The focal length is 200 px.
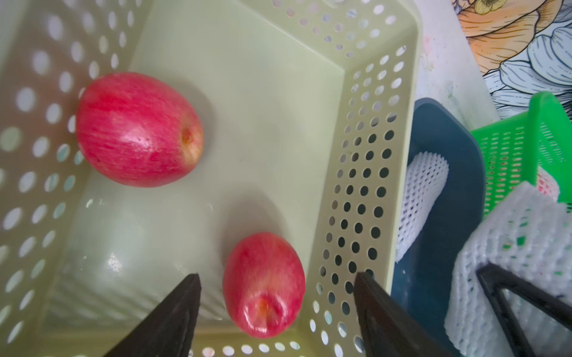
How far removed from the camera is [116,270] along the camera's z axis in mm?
138

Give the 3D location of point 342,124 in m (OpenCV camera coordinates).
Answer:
(0.068, -0.050, 0.217)

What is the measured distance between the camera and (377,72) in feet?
0.632

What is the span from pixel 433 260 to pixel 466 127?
25.9 cm

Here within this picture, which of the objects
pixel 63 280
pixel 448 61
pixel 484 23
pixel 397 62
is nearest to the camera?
pixel 63 280

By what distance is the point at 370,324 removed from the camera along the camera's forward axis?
0.272ft

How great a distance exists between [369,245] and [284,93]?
150 mm

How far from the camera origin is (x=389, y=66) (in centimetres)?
18.2

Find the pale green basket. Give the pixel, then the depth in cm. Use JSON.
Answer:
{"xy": [356, 185], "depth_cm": 18.0}

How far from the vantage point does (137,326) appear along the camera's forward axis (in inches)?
2.55

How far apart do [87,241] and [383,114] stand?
240 millimetres

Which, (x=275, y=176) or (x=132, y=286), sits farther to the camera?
(x=275, y=176)

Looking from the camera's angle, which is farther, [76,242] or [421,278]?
[421,278]

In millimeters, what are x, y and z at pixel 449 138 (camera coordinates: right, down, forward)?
(204, -39, 241)

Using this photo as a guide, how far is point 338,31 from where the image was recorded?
7.42 inches

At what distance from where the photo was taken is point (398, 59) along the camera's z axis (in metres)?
0.175

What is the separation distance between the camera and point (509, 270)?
0.134 meters

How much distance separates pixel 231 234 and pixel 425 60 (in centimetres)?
38.0
